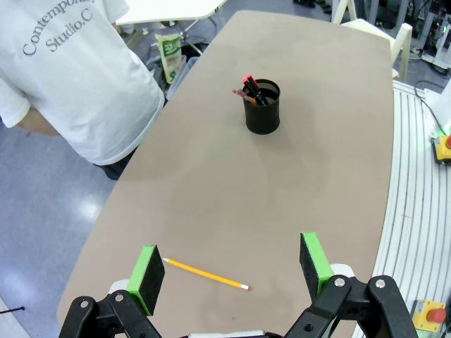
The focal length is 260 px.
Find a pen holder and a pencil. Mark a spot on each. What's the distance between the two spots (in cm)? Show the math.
Pen holder: pixel (262, 107), depth ~ 51.0 cm
Pencil: pixel (206, 275), depth ~ 46.1 cm
Offset in the image plane ~ 34.9 cm
Depth offset = 51.0 - 46.1 = 4.9 cm
Total distance = sqrt(offset in the image plane**2 + depth offset**2) = sqrt(34.9**2 + 4.9**2) = 35.2 cm
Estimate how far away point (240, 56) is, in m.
0.739
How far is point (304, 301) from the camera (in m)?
0.414
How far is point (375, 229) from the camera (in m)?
0.448
